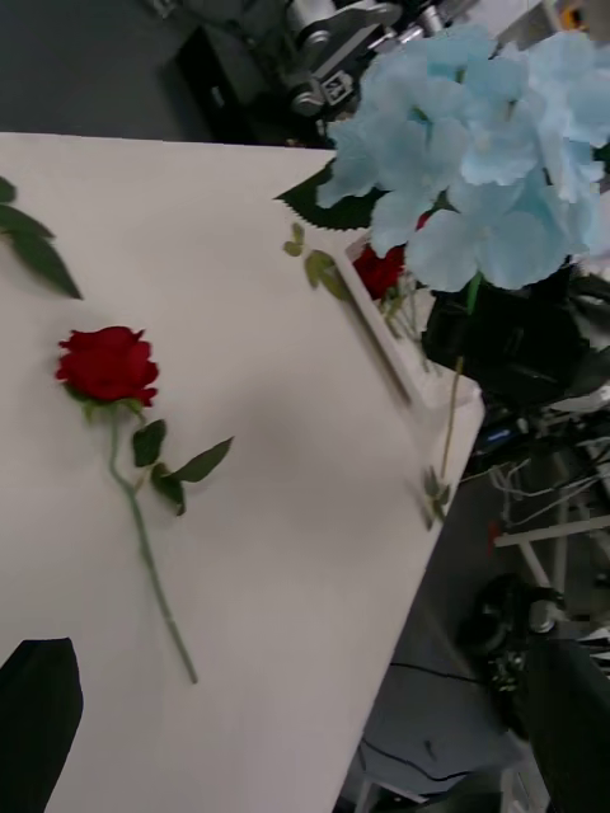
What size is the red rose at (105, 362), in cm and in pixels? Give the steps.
Physical span ≈ 7.9 cm
Edges: (60, 357), (156, 369)
Span in pixels = √((156 − 60)² + (369 − 357)²) = 97 px
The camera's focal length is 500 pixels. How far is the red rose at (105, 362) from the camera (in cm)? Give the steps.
Distance = focal length × physical span ÷ span in pixels = 500 × 7.9 ÷ 97 = 40.7 cm
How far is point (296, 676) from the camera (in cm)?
51.4
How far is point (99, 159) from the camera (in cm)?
55.2
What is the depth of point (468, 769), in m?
1.98
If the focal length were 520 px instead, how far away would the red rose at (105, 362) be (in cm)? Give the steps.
Distance = focal length × physical span ÷ span in pixels = 520 × 7.9 ÷ 97 = 42.4 cm
